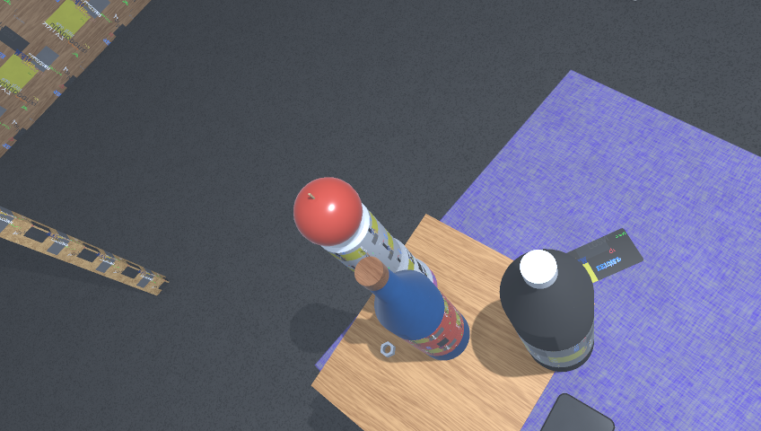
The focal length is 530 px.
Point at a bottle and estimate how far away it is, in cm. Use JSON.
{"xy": [551, 307], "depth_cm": 47.3}
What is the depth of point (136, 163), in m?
2.182
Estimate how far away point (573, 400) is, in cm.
67.1
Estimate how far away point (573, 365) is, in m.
0.659
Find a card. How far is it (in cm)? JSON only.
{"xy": [607, 255], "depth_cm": 73.4}
